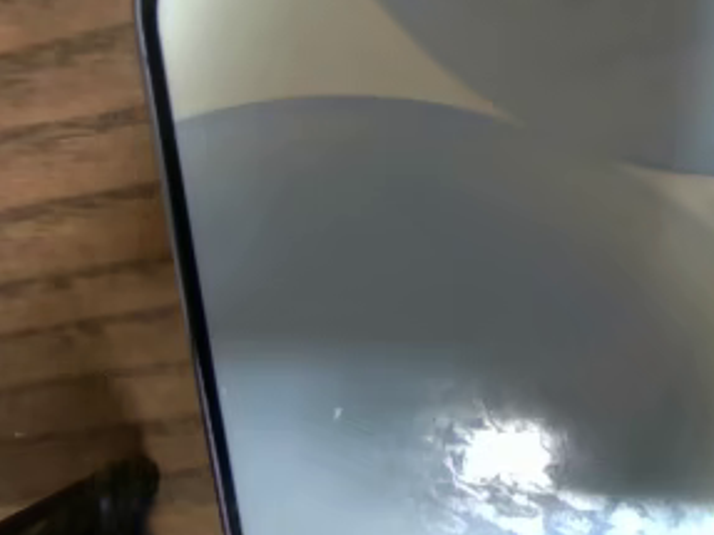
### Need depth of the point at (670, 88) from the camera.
6.7 centimetres.

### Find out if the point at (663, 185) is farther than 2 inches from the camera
Yes.

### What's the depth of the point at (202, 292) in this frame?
8.5 centimetres.

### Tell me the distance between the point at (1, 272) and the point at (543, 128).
6.0 centimetres.

